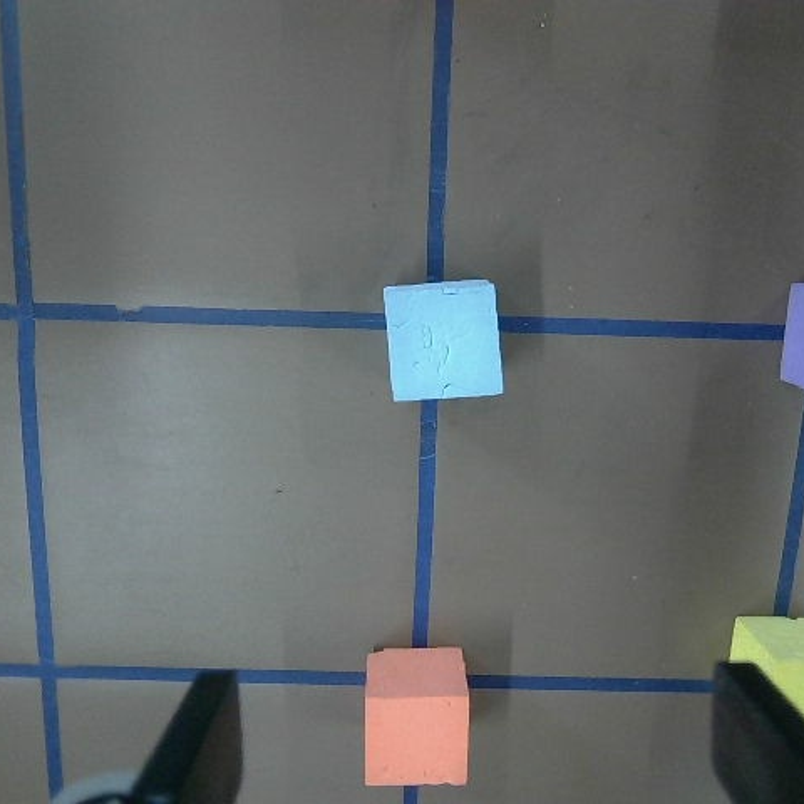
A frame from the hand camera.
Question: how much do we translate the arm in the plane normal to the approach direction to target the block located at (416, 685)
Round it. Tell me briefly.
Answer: Move 0.01 meters to the left and 0.15 meters down.

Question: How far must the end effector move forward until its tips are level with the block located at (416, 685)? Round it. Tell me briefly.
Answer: Close to 0.30 meters.

